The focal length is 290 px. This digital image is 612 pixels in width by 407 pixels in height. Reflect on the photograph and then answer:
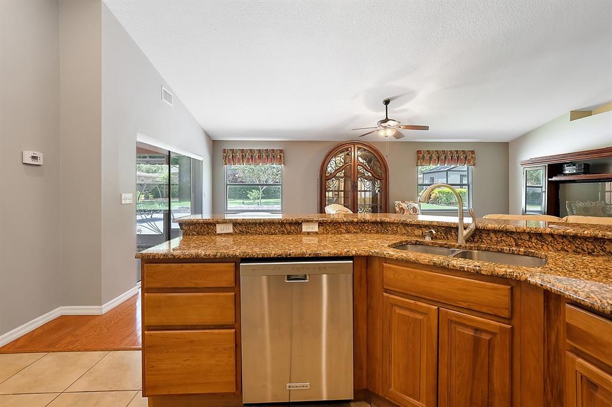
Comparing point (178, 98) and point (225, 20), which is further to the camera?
point (178, 98)

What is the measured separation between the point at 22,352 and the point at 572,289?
10.1ft

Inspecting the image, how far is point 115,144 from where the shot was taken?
2.87 m

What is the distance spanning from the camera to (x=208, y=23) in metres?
2.91

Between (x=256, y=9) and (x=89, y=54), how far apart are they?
1547mm

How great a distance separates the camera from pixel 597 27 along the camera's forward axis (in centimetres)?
306

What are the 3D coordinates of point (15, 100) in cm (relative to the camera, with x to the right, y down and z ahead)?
(-218, -77, 221)

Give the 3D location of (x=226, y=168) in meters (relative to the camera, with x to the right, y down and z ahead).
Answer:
(-1.76, -0.78, 6.54)

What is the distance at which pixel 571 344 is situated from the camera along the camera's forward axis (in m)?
0.94

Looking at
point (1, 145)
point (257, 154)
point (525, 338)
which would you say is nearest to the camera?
point (525, 338)

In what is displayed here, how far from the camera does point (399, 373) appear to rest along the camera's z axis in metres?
1.38

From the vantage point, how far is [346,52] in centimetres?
333

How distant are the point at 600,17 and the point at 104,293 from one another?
5467mm

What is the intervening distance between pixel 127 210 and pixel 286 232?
2030mm

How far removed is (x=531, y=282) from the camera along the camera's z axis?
1023mm

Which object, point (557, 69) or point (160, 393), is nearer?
point (160, 393)

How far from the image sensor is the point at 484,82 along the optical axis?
13.2ft

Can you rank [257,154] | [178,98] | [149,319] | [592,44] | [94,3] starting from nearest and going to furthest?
[149,319] < [94,3] < [592,44] < [178,98] < [257,154]

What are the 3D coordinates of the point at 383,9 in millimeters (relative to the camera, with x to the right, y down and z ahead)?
(719, -1793, 2715)

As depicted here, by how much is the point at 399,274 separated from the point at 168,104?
3905 millimetres

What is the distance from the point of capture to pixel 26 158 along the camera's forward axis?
7.50 ft

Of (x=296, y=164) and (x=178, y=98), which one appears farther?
(x=296, y=164)

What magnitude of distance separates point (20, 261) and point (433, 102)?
523 cm
